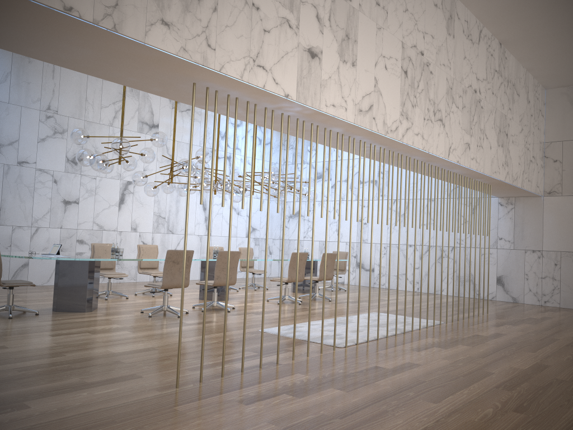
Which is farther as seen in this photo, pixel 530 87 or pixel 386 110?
pixel 530 87

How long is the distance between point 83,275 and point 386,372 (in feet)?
15.9

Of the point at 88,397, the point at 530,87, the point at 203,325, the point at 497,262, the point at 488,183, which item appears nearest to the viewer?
the point at 88,397

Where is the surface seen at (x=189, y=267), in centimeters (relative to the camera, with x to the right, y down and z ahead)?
(-148, 80, 762)

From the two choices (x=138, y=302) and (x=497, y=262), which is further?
(x=497, y=262)

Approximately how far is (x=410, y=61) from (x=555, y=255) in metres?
7.19

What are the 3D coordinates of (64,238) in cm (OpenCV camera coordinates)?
(-495, 53, 1103)

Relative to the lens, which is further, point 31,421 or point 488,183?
point 488,183

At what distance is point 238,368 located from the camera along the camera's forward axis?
15.1ft

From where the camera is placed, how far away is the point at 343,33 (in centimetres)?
521

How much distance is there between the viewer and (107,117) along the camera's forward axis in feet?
38.8

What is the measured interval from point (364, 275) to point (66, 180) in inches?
326

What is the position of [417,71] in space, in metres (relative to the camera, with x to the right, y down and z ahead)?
(1.73, -1.89, 6.52)

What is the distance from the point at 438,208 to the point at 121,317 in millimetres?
8860

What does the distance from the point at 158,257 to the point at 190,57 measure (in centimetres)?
508

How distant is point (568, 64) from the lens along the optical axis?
32.8 feet

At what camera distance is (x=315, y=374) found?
4.52 metres

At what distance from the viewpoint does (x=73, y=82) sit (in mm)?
11196

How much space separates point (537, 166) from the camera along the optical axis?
11029mm

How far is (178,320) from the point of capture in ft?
23.2

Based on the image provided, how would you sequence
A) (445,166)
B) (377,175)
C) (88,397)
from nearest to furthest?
(88,397) < (445,166) < (377,175)

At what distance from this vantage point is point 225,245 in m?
14.7

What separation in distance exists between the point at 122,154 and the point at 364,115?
3959 mm
